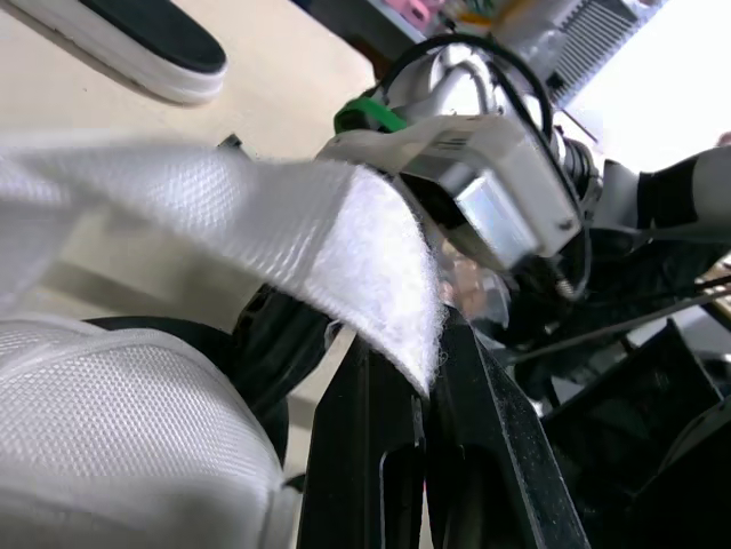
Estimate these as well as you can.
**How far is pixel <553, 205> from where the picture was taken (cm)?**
Roughly 11.6 cm.

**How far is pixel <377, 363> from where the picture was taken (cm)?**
Roughly 6.6 cm.

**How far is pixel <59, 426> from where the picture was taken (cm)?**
Roughly 9.4 cm.

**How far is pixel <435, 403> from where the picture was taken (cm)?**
Roughly 6.4 cm.

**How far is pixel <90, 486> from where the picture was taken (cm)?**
Roughly 9.3 cm.

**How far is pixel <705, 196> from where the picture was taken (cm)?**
Roughly 25.8 cm.

